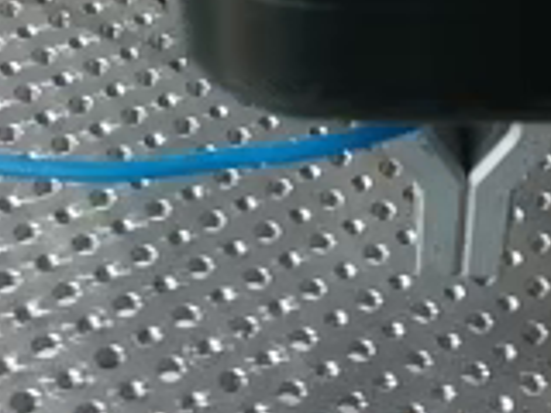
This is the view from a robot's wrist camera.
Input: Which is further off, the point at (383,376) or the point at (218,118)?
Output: The point at (218,118) is more distant.
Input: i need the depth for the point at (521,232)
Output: That's 0.387 metres.
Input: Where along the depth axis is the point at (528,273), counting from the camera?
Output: 0.377 metres.
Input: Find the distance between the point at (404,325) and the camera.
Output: 0.361 metres.
